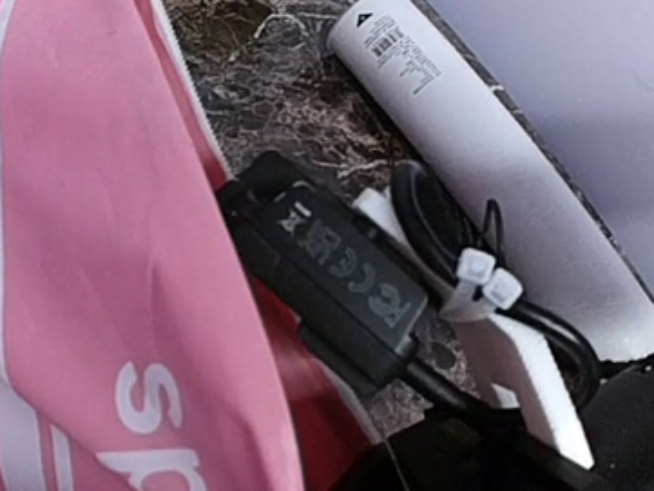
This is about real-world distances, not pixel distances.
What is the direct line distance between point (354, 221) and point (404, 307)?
20 millimetres

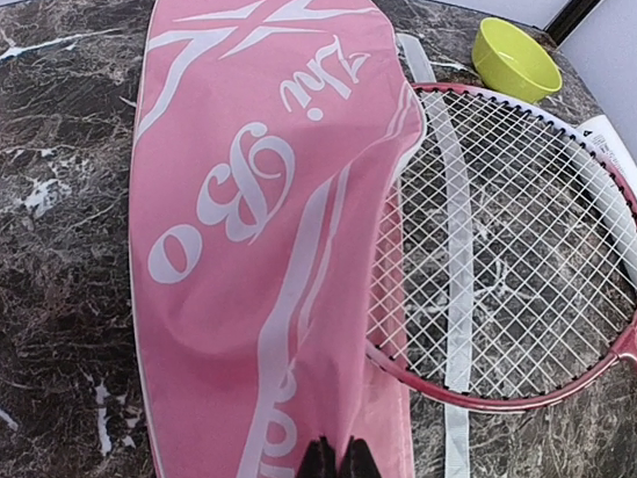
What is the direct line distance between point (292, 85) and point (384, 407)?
229 millimetres

